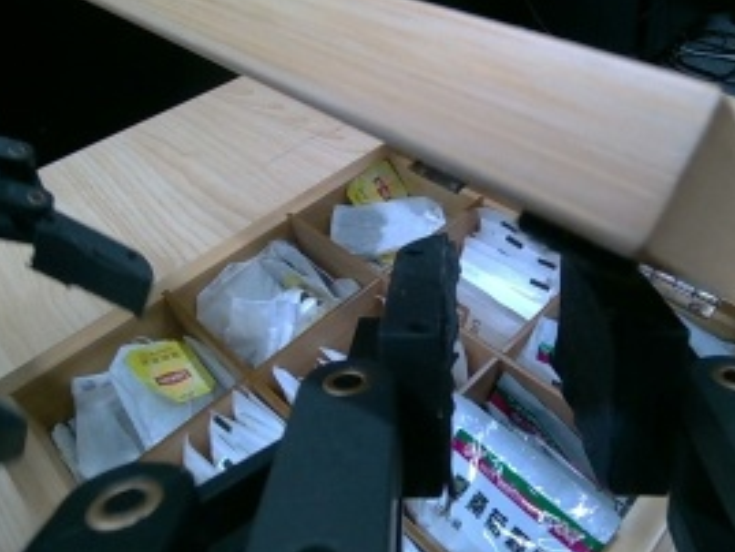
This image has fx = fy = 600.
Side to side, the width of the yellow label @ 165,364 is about 21 millimeters.
